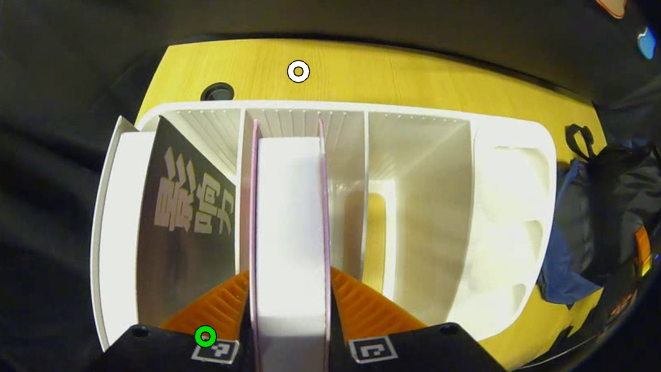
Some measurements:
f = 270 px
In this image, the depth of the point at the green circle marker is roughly 0.069 meters.
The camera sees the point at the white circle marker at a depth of 0.366 meters.
